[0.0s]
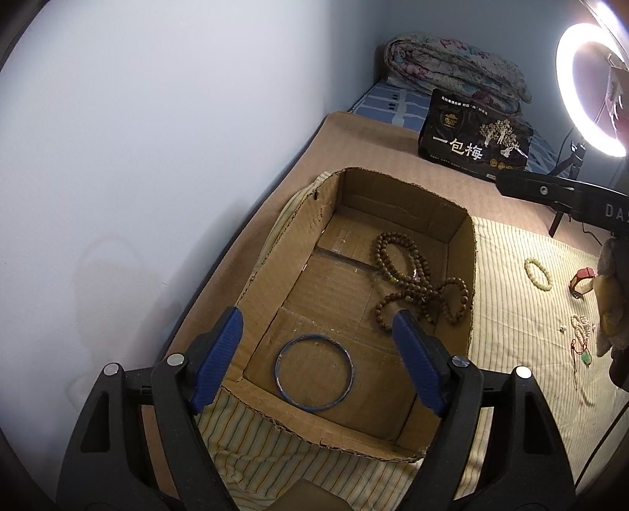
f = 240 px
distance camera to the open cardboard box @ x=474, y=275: 18 cm
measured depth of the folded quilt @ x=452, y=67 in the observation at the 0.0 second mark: 71 cm
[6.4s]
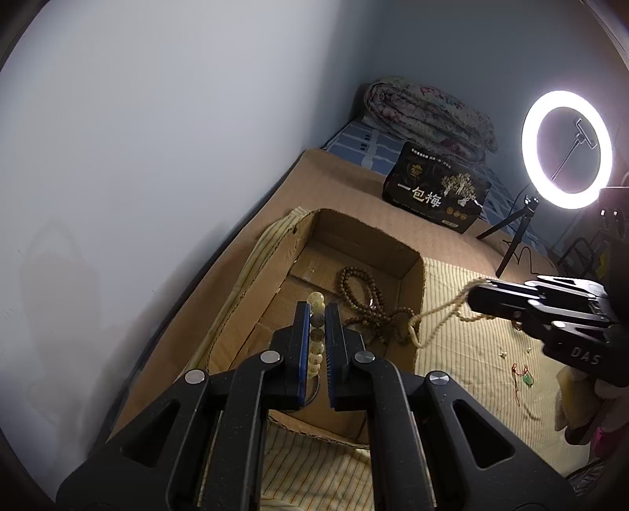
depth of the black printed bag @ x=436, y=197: 49 cm
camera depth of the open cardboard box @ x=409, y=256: 32 cm
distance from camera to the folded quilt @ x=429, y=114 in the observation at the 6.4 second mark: 94 cm
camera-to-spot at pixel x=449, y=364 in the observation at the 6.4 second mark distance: 27 cm
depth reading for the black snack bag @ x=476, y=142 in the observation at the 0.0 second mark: 36 cm
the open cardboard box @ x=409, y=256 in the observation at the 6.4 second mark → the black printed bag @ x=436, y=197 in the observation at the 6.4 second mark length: 25 cm
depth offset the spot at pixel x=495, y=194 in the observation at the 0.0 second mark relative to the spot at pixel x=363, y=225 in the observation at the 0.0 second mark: 8 cm
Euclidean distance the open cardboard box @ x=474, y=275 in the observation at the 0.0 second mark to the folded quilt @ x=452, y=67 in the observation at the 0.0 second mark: 107 cm
